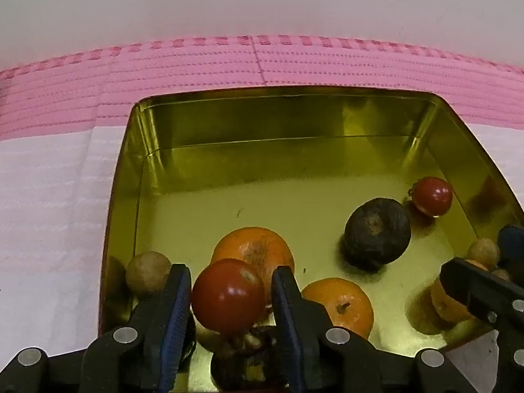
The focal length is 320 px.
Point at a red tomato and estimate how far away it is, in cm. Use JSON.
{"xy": [228, 295], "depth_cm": 10.3}
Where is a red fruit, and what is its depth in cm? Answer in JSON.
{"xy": [429, 193], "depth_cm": 17.9}
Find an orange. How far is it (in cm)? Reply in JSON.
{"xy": [348, 307], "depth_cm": 12.6}
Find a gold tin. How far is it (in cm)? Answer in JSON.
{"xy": [286, 160], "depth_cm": 22.8}
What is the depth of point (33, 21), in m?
0.31
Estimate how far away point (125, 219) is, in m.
0.17
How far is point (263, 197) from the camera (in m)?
0.21
